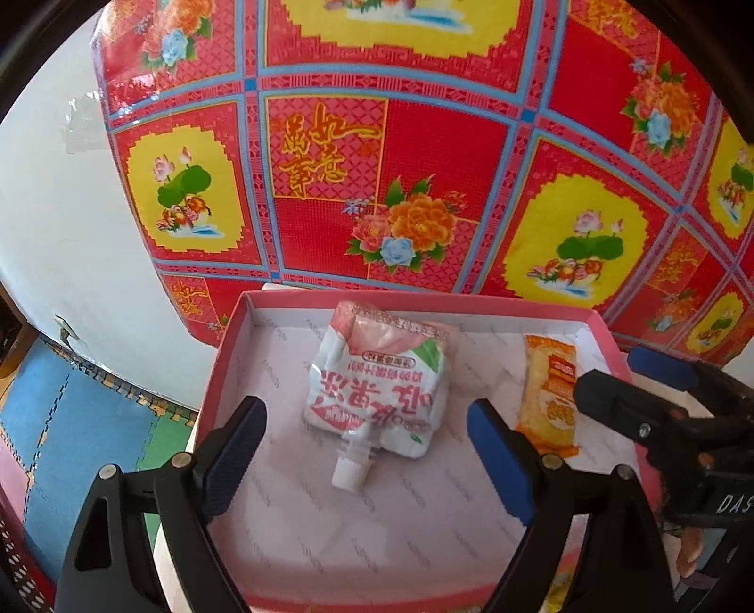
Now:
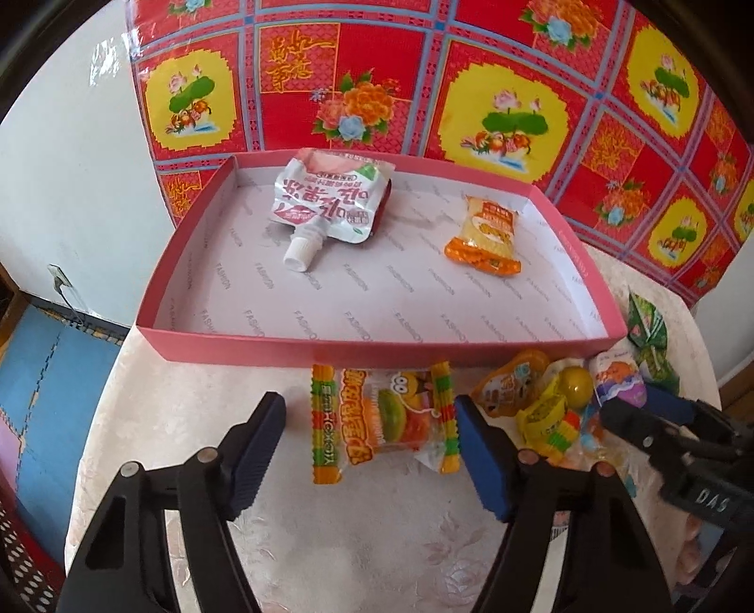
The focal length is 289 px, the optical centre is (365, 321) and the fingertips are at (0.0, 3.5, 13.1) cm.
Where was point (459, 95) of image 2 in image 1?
[537, 215]
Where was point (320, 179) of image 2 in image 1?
[368, 365]
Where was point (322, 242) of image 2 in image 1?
[374, 456]
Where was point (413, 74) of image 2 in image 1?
[485, 187]
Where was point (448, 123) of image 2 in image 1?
[518, 250]
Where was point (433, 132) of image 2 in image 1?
[498, 261]
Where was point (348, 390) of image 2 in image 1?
out of view
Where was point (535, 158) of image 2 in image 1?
[602, 283]
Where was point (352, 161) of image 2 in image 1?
[408, 335]
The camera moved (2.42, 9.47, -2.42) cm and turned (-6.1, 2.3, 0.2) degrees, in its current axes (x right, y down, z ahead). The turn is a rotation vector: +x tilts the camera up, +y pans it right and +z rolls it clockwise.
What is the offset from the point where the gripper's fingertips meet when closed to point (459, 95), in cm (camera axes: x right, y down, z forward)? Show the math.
Same point in image 1: (537, 215)
Lens distortion: too large to triangulate
Estimated depth: about 16.0 cm
Right of the camera: about 7.0 cm
Down from the camera: about -17.1 cm
From the fingertips = (right, down, depth) - fingertips = (7.0, -17.1, 16.0) - (0.0, 3.5, 13.1) = (7.0, -20.6, 2.9) cm
Would the fingertips close on that exact spot? no
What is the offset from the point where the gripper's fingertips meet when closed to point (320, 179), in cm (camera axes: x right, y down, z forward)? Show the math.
Same point in image 1: (368, 365)
Lens distortion: too large to triangulate
Estimated depth: about 16.4 cm
Right of the camera: about -2.8 cm
Down from the camera: about -8.9 cm
From the fingertips = (right, down, depth) - fingertips = (-2.8, -8.9, 16.4) - (0.0, 3.5, 13.1) = (-2.8, -12.4, 3.3) cm
Would the fingertips close on that exact spot? no
